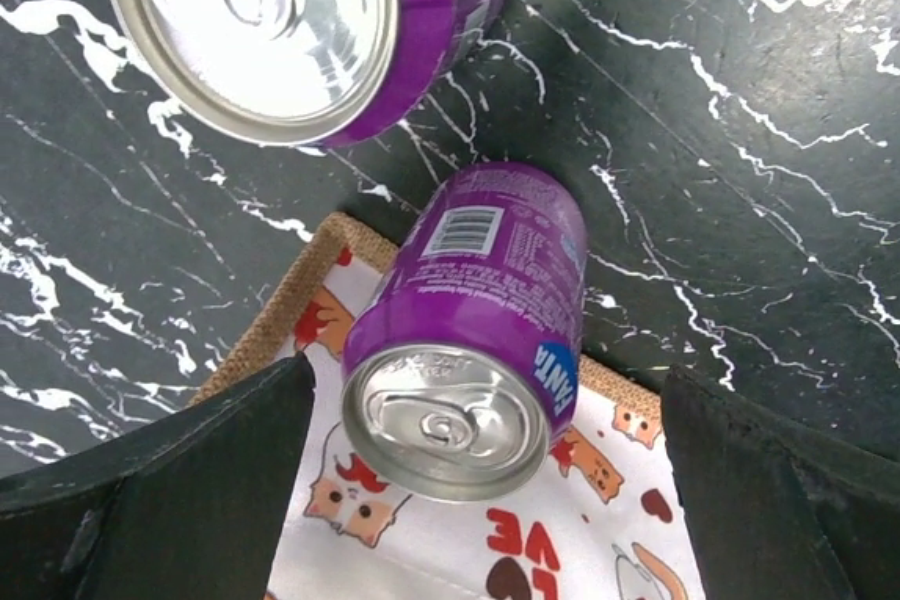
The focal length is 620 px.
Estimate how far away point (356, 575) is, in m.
0.153
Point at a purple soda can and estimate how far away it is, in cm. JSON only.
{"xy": [464, 345], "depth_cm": 14.4}
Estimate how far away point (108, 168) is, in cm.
26.5
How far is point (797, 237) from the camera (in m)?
0.232
